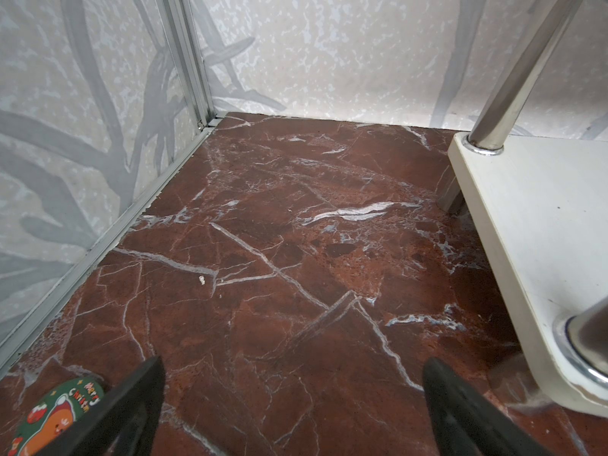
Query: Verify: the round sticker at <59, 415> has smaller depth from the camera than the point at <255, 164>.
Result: Yes
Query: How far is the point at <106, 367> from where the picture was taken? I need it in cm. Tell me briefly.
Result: The depth is 17 centimeters.
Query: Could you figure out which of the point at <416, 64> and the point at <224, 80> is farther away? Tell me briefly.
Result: The point at <224, 80> is further.
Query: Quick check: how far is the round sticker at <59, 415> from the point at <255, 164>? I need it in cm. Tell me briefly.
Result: I get 26 centimeters.
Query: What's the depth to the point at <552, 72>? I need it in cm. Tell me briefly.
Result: About 34 centimeters.
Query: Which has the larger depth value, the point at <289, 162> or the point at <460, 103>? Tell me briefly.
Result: My answer is the point at <460, 103>.
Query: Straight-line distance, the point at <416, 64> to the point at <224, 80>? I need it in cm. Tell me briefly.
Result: Close to 30 centimeters.
